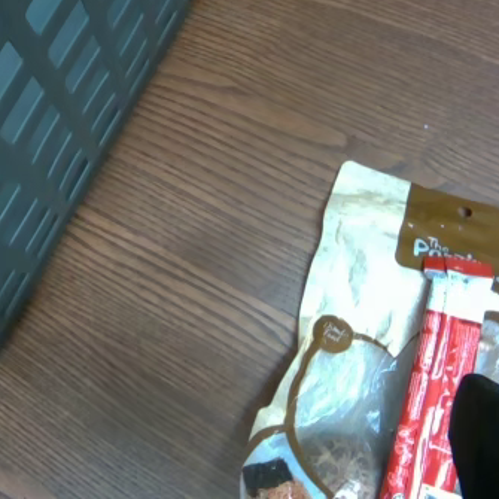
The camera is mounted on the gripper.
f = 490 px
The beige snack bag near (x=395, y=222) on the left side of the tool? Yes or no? no
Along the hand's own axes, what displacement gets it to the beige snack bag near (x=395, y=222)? right: 12.7 cm; down: 5.1 cm; forward: 19.6 cm
